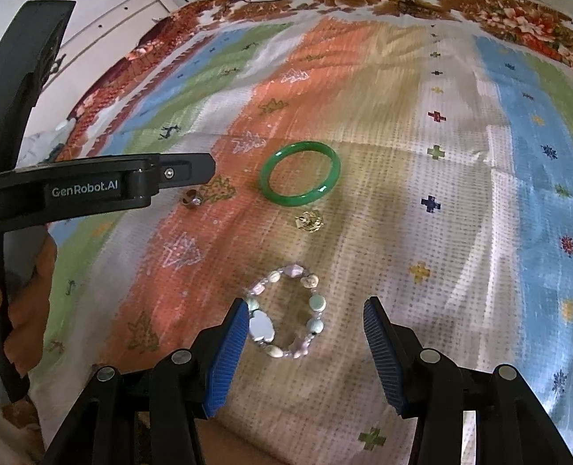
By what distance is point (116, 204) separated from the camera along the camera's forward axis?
8.8 cm

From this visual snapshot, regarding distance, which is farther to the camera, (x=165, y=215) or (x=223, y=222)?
(x=165, y=215)

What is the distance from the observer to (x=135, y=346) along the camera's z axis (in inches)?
7.60

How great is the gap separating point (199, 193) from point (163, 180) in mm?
139

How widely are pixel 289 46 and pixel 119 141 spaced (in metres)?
0.33

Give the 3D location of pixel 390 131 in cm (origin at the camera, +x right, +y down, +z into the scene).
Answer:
(9.9, -9.9, 23.8)

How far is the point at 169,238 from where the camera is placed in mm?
240

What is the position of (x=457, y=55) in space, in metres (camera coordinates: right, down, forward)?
(0.257, -0.282, 0.294)

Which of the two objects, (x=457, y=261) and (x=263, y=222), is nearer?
(x=457, y=261)

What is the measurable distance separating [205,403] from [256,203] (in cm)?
19.1

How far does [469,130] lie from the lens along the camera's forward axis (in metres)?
0.21

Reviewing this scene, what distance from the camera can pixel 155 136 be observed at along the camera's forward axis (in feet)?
1.15

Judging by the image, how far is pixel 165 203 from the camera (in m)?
0.27

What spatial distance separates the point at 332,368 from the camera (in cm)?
15.5

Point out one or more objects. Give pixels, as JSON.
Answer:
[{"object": "small brown ring", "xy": [191, 199]}, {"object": "beaded bracelet", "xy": [285, 311]}]

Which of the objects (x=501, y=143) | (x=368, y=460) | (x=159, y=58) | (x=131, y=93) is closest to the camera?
(x=368, y=460)

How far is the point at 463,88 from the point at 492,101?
0.134 ft

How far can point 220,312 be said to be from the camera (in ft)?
0.64
